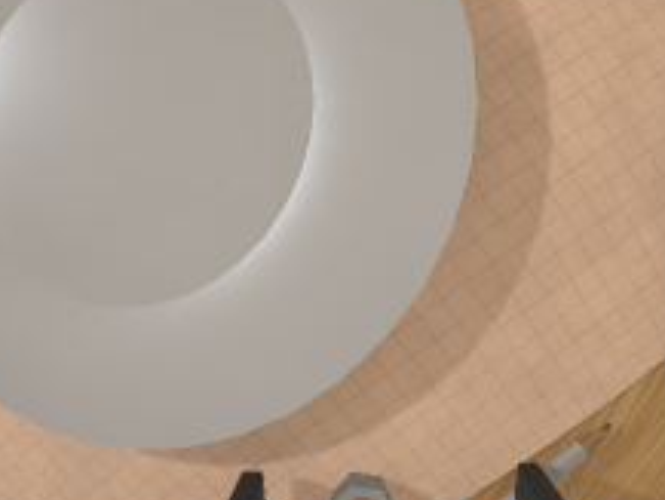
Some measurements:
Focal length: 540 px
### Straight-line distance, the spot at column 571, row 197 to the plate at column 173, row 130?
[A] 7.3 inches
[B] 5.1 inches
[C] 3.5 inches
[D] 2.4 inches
B

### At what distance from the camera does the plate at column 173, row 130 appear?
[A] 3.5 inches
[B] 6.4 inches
B

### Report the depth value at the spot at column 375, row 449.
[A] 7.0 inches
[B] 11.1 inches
A

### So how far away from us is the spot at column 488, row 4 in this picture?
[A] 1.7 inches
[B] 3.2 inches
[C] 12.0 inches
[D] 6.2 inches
D

